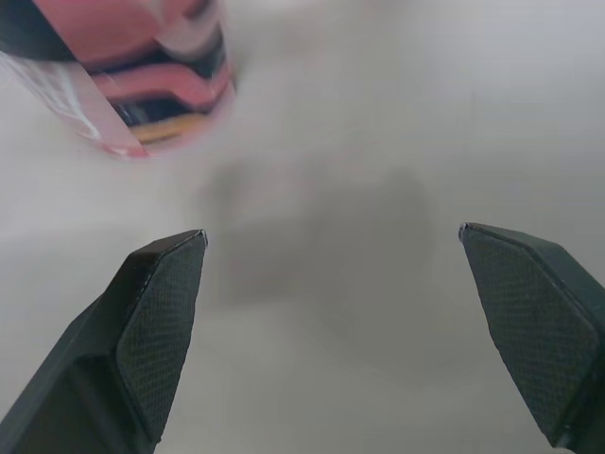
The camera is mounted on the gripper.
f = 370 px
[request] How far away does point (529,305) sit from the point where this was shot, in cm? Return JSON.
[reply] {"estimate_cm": 7.1}
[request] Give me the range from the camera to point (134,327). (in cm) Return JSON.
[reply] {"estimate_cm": 6.1}
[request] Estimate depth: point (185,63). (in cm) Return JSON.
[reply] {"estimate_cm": 11.4}
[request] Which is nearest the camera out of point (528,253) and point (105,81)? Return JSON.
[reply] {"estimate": "point (528,253)"}
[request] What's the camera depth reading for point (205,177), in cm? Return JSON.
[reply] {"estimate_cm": 13.3}
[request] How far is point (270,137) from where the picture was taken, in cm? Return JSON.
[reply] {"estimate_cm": 14.1}
